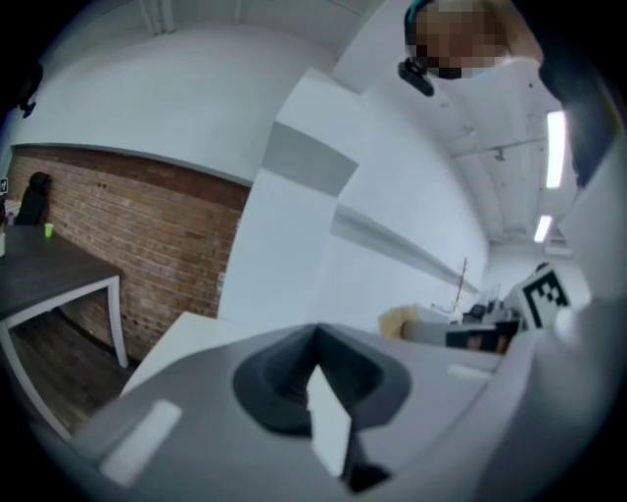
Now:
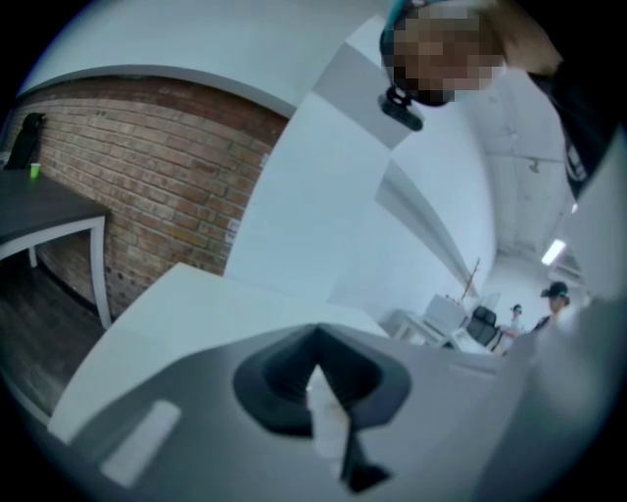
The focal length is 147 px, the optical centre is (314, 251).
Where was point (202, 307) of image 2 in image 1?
[203, 341]
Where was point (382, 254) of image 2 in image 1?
[354, 279]
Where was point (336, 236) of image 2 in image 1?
[298, 278]
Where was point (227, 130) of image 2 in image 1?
[207, 204]
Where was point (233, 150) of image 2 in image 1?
[214, 219]
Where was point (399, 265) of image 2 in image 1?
[375, 285]
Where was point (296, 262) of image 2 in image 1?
[270, 302]
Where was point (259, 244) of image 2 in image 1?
[239, 293]
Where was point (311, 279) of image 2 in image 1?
[284, 314]
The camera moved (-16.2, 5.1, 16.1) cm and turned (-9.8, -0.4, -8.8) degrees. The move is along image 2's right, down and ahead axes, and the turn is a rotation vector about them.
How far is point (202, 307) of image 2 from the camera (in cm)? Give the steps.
Match in image 1: (203, 341)
Lens distortion: too large to triangulate
Estimated depth ≈ 28.2 cm
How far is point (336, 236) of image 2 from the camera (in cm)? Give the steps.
Match in image 1: (298, 278)
Lens distortion: small
Corrected for the turn = (298, 278) rotated by (9.8, 0.4, 8.8) degrees = (297, 250)
Disparity in x = 297 - 336 = -39 px
Pixels from centre = 297 - 314 = -17 px
Depth = (focal length * move right - pixels from centre * move ahead) / disparity = (147 * (-16.2) - (-17) * 16.1) / (-39) = (-2381.4 - (-273.7)) / (-39) = -2107.7 / (-39) = 54.0 cm
